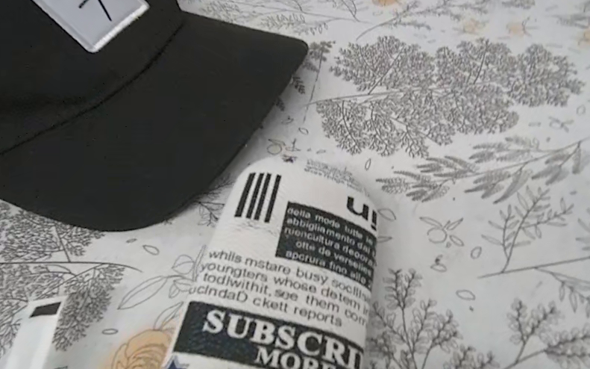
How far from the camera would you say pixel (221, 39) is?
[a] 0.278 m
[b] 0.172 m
a
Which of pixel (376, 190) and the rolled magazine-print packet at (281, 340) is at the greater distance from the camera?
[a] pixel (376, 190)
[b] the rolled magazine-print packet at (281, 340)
a
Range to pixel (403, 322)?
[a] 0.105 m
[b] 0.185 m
b
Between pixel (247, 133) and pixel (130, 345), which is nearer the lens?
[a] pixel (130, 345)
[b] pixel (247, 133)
a
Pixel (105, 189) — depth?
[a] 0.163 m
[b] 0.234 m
b
